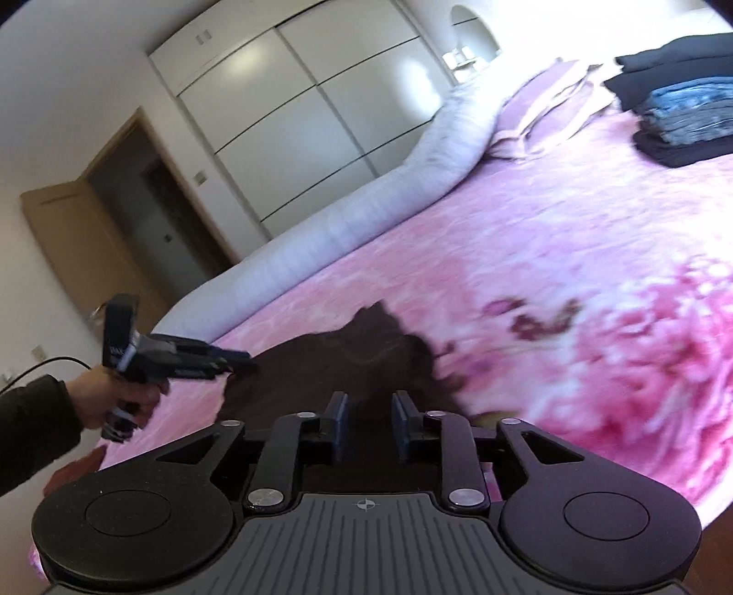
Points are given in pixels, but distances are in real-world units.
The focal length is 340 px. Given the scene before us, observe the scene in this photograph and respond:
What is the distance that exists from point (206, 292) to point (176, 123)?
183.2 cm

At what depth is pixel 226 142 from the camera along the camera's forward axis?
2.048 meters

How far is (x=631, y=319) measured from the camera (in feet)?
0.719

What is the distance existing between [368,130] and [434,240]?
1829 mm

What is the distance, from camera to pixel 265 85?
1.885 m

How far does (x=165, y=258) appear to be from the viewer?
3.078 meters

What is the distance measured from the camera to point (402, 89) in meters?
1.925

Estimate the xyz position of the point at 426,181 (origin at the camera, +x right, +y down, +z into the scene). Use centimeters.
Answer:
(15.8, -34.3, 78.8)

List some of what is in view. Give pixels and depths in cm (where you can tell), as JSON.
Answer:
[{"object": "grey striped rolled duvet", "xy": [367, 215], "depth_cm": 83.5}, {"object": "dark sleeve", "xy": [32, 421]}, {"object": "blanket", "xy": [550, 256]}]

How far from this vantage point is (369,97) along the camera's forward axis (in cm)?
195.5

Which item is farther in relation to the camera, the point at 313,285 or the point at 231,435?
the point at 313,285

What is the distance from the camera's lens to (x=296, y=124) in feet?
6.687

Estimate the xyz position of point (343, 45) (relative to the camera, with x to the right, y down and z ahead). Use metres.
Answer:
(-0.130, -1.876, 1.763)

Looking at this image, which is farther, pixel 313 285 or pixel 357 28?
pixel 357 28

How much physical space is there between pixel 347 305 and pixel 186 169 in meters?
2.227

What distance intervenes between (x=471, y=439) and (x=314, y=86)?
2.471 metres

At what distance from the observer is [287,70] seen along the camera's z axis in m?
1.845

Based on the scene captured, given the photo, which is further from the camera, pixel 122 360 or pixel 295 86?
pixel 295 86
